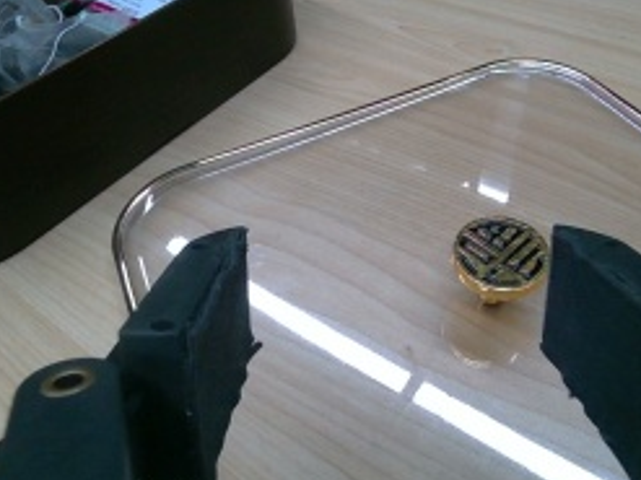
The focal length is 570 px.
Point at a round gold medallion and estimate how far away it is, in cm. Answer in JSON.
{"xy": [502, 250], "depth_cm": 19.6}
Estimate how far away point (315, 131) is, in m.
0.288
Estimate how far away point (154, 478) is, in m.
0.073
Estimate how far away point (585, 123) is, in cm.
28.3
